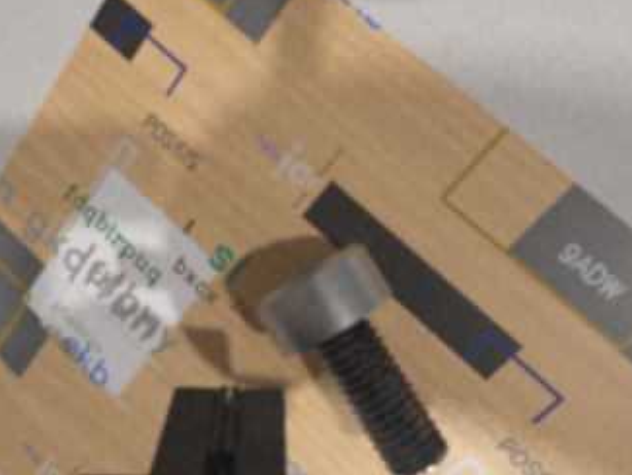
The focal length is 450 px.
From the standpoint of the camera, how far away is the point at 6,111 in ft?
0.59

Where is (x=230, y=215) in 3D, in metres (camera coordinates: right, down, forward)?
(-0.031, -0.007, 0.161)

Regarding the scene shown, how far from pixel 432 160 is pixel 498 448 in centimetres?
9.5

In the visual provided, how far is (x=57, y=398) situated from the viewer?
175 millimetres

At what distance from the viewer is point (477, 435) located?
0.15m

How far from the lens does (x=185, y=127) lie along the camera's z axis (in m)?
0.16

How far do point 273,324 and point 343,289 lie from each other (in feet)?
0.07

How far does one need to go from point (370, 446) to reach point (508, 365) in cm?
5.3

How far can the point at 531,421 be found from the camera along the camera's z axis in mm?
143

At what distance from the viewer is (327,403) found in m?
0.15

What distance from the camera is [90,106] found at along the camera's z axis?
6.73 inches

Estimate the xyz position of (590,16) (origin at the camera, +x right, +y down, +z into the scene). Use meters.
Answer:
(0.076, -0.060, 0.143)

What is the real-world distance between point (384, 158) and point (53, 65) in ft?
0.43

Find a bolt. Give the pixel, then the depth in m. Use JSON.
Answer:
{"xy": [356, 355], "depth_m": 0.127}

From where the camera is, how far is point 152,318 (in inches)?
6.57
